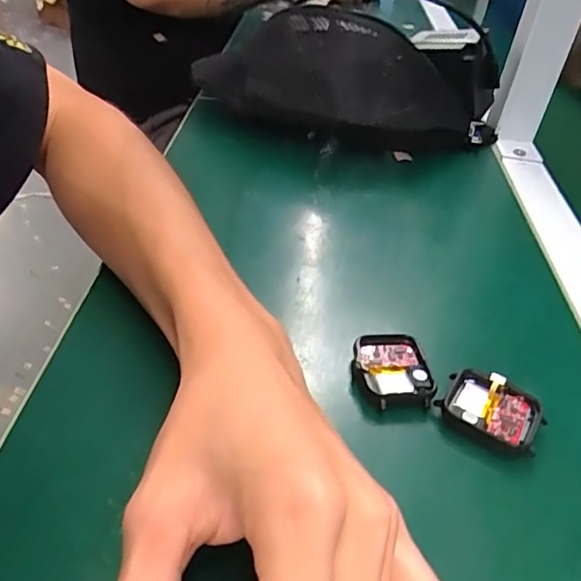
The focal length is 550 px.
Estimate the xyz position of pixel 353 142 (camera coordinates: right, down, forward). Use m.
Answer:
(0.055, -0.130, 0.479)

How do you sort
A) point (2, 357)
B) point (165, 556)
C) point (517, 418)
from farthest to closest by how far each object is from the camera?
point (2, 357)
point (517, 418)
point (165, 556)

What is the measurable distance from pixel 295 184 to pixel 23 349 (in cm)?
105.0

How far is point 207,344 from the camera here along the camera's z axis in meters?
0.229

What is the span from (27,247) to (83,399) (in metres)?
1.479

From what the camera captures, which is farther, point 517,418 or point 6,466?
point 517,418

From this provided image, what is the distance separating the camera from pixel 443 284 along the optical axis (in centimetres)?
39.6

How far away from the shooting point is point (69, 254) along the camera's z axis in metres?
1.549

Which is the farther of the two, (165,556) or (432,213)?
(432,213)

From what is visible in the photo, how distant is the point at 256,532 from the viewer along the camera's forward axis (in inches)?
6.22

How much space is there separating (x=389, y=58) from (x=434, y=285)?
25.0cm

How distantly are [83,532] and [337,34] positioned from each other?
505 millimetres

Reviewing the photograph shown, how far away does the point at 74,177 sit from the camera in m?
0.335

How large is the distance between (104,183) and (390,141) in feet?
0.817

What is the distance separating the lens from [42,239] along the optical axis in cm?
160.3

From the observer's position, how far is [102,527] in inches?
8.47

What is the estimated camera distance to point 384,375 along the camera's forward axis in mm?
280

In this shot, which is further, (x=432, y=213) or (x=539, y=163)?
(x=539, y=163)

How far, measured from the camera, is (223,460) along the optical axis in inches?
7.03

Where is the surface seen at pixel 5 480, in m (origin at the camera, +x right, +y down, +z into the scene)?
(-0.118, 0.079, 0.226)

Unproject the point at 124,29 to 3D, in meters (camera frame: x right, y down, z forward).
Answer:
(-0.284, -0.448, 0.939)

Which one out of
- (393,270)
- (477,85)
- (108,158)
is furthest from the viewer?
(477,85)

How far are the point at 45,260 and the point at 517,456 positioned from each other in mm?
1506
